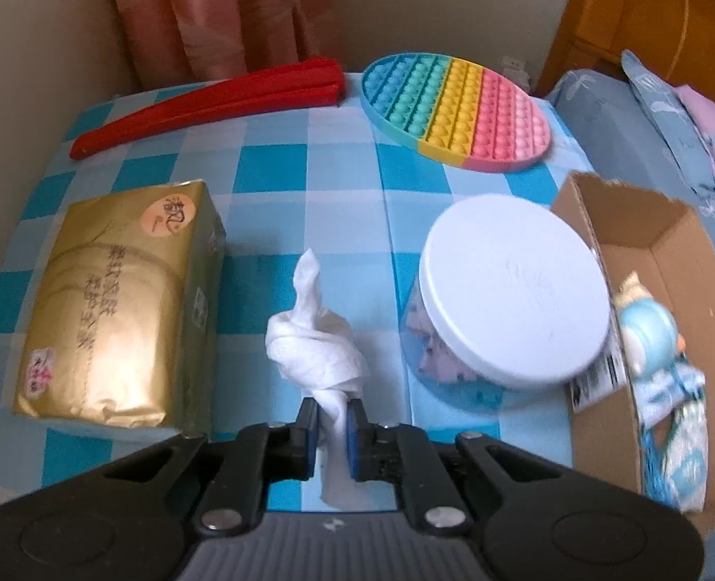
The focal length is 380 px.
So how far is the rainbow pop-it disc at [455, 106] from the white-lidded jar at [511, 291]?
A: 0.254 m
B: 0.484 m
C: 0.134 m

A

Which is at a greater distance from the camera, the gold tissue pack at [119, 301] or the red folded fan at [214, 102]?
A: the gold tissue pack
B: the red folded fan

B

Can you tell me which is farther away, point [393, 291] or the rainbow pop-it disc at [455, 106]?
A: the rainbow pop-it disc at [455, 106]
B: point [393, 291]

A

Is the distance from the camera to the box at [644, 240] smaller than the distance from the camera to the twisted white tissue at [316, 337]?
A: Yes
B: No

B

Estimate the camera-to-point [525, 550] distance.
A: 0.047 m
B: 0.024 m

A

